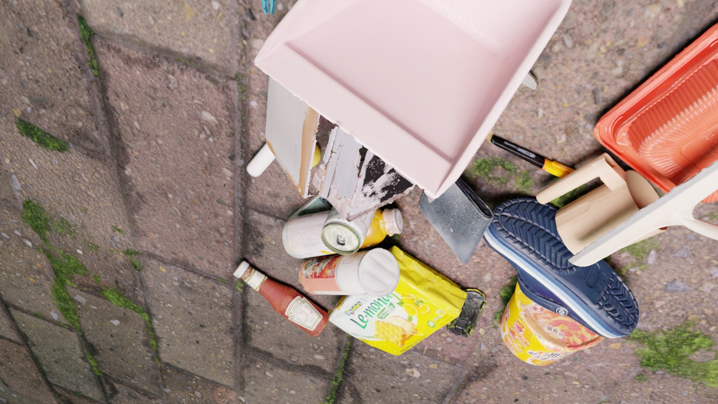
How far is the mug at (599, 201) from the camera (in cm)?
65.0
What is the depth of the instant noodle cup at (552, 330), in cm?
78.0
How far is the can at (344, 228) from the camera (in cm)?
72.3
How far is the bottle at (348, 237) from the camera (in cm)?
79.6
